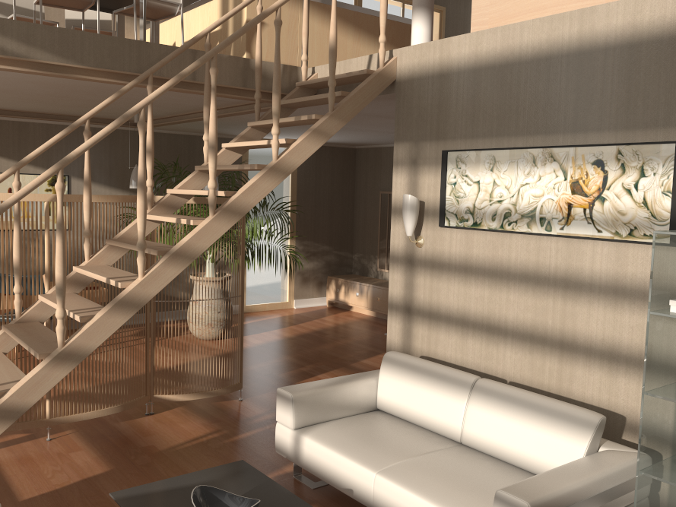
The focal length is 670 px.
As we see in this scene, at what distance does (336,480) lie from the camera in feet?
11.3

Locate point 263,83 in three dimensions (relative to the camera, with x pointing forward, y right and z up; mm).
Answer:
(5220, -577, 1314)

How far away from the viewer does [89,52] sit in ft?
14.5

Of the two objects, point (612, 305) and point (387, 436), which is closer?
point (612, 305)

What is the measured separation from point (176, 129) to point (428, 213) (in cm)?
470

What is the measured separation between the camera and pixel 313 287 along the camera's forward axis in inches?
394

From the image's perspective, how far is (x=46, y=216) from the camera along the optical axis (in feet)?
14.3

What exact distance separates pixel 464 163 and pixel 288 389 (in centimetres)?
173

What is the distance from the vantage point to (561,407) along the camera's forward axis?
10.5 ft

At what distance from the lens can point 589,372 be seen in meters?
3.53

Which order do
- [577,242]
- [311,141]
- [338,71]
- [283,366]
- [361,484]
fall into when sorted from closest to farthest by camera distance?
1. [361,484]
2. [577,242]
3. [311,141]
4. [338,71]
5. [283,366]

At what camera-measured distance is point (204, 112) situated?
482 cm

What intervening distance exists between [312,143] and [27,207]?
73.5 inches

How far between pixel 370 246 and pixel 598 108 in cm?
671

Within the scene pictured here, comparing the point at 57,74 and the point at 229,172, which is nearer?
the point at 57,74

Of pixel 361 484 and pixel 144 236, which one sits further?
pixel 144 236

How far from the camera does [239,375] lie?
214 inches

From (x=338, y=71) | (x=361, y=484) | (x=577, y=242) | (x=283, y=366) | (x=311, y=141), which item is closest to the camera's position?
(x=361, y=484)

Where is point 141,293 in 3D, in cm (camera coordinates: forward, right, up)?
(366, -107, -22)

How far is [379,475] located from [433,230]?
174cm

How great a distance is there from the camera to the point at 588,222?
11.5 feet

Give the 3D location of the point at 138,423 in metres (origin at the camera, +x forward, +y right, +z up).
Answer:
(4.89, -1.45, -1.23)

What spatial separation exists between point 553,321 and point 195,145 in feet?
19.9
